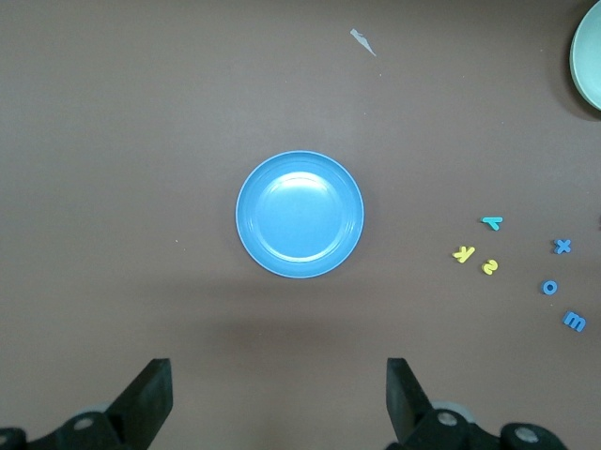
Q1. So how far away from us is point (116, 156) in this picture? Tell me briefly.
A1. Close to 56.1 centimetres.

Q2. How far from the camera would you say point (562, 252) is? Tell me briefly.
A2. 62.0 centimetres.

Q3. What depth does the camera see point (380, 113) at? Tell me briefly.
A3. Estimated at 58.1 centimetres.

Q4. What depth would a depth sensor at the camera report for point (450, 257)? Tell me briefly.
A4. 60.9 centimetres from the camera.

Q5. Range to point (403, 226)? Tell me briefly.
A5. Approximately 59.9 centimetres.

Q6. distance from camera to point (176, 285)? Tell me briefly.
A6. About 58.4 centimetres from the camera.

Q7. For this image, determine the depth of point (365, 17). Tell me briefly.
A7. Its depth is about 56.6 centimetres.

